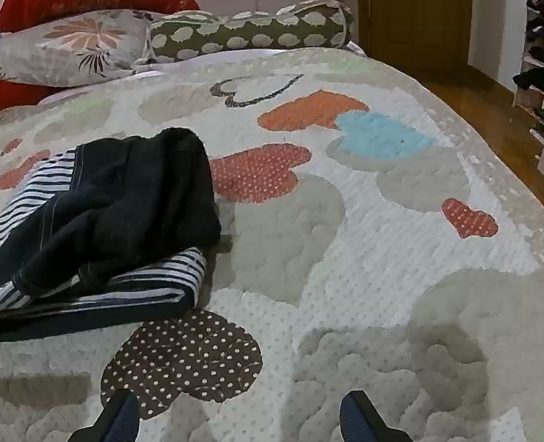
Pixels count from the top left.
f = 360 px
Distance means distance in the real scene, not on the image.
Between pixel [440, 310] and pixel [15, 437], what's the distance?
Approximately 23.3 cm.
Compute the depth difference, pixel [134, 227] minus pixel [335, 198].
Approximately -8.2 cm.
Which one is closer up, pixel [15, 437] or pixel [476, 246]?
Pixel [15, 437].
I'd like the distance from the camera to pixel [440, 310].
Approximately 17.0 cm.
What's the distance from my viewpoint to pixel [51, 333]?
Approximately 16.8 cm.
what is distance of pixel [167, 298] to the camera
Approximately 17.2 cm.
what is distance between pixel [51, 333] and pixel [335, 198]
Approximately 20.3 cm.
